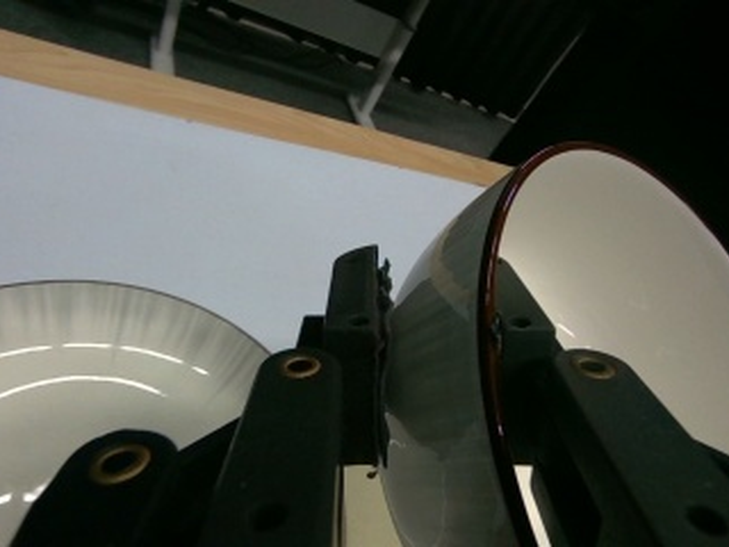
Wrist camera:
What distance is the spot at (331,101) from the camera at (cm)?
roughly 191.3 cm

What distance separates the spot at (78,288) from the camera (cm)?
roughly 20.9 cm

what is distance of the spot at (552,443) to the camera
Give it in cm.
roughly 7.0 cm

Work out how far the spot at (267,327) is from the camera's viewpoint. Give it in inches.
roughly 11.0 in

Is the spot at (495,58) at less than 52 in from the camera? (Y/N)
N

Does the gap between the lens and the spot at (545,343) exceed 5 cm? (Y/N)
Y

